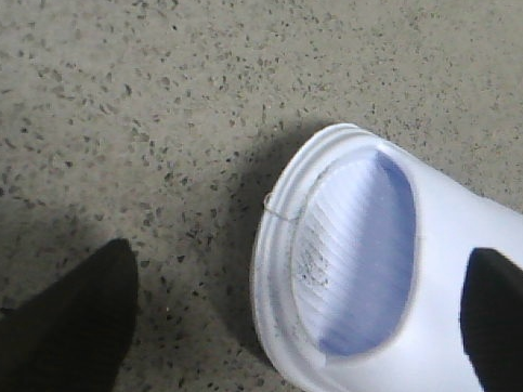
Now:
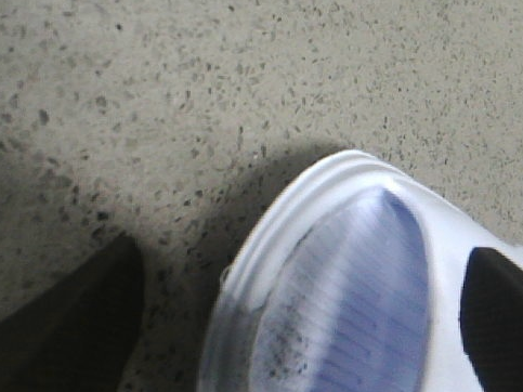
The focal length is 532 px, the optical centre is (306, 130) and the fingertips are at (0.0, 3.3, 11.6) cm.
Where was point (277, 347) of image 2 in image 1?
[306, 259]
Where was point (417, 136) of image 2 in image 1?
[400, 121]
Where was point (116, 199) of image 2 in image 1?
[179, 153]
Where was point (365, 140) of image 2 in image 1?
[358, 121]
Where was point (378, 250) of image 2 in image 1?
[375, 205]
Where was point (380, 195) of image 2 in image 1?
[375, 158]
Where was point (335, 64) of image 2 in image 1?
[331, 61]
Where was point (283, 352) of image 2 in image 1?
[310, 264]
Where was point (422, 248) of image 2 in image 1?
[412, 204]
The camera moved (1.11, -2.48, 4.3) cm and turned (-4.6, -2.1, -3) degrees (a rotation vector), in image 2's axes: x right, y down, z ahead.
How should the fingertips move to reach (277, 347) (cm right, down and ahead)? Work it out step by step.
In image 1: (306, 259)
Lens distortion: small
Without the rotation = (306, 259) rotated by (4.6, 2.1, 3) degrees = (320, 215)
Parallax in y = 215 - 347 = -132 px
Pixels from centre = 215 - 130 = 85 px
Depth = (focal length · move down - pixels from centre · move ahead) / parallax = (532 · (-2.48) - 85 · 4.3) / (-132) = (-1319.36 - 365.5) / (-132) = -1684.86 / (-132) = 12.8 cm
Right of the camera = (x - centre x) · depth / focal length = (277 - 306) · 12.8 / 532 = -0.7 cm
Down from the camera = (y - centre y) · depth / focal length = (347 - 130) · 12.8 / 532 = 5.2 cm
Offset = (right, down, depth) - fingertips = (-0.7, 5.2, 12.8) - (0.0, 3.3, 11.6) = (-0.7, 1.9, 1.2) cm
Would the fingertips close on that exact spot? no
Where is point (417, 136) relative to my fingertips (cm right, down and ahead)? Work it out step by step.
In image 1: (400, 121)
Lens distortion: small
Without the rotation = (400, 121) rotated by (4.6, 2.1, 3) degrees = (422, 83)
Parallax in y = 83 - 136 = -53 px
Pixels from centre = 83 - 130 = -47 px
Depth = (focal length · move down - pixels from centre · move ahead) / parallax = (532 · (-2.48) - (-47) · 4.3) / (-53) = (-1319.36 - (-202.1)) / (-53) = -1117.26 / (-53) = 21.1 cm
Right of the camera = (x - centre x) · depth / focal length = (417 - 306) · 21.1 / 532 = 4.4 cm
Down from the camera = (y - centre y) · depth / focal length = (136 - 130) · 21.1 / 532 = 0.2 cm
Offset = (right, down, depth) - fingertips = (4.4, 0.2, 21.1) - (0.0, 3.3, 11.6) = (4.4, -3.1, 9.5) cm
Would the fingertips close on that exact spot? no
